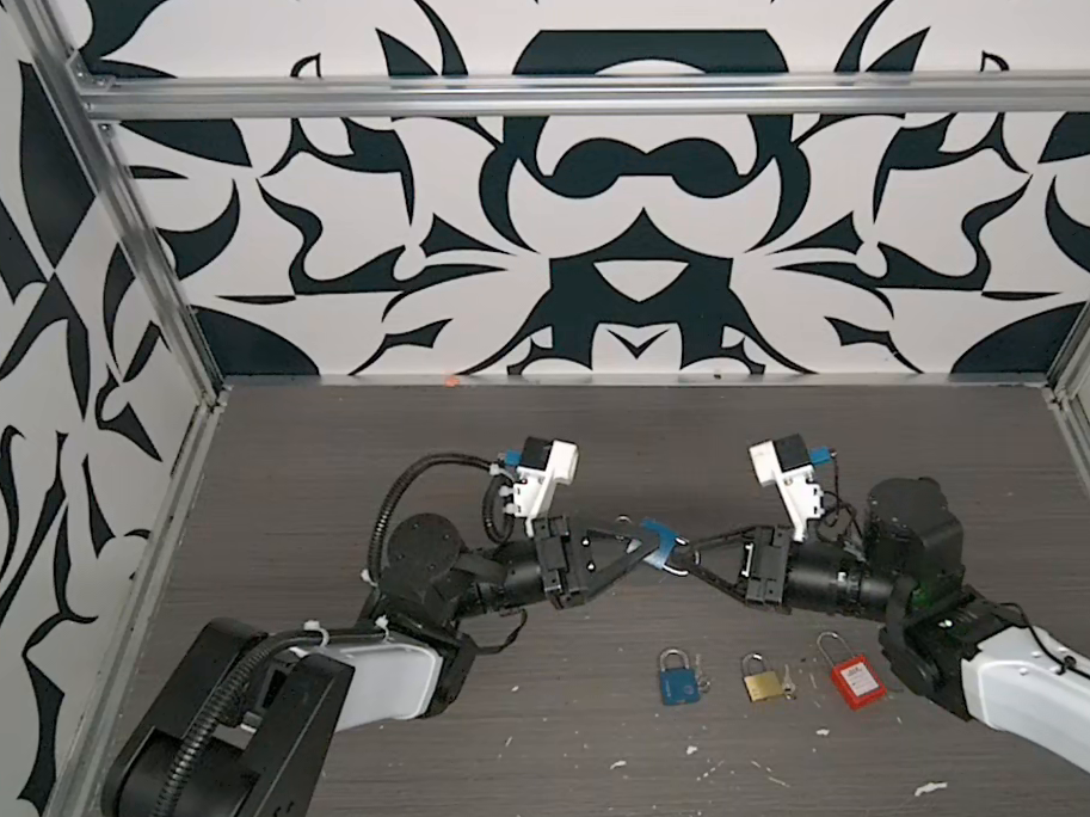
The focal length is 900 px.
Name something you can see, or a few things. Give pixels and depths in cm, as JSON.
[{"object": "brass padlock", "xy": [761, 682], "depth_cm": 96.5}, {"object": "blue padlock", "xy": [681, 685], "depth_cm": 95.0}]
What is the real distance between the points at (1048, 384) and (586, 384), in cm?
65.5
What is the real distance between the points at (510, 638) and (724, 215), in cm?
59.4
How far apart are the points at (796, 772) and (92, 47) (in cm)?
102.9
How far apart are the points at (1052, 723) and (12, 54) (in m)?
1.09
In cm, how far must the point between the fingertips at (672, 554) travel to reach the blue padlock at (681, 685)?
23.1
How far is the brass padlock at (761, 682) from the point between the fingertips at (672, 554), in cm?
26.6
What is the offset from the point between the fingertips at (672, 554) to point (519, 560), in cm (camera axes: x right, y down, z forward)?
-12.9, 0.3, -2.3
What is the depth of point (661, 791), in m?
0.90
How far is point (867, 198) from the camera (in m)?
1.08
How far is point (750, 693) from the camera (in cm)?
95.0
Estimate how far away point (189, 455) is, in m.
1.22
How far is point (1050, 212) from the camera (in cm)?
109.4
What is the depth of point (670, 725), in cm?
93.4
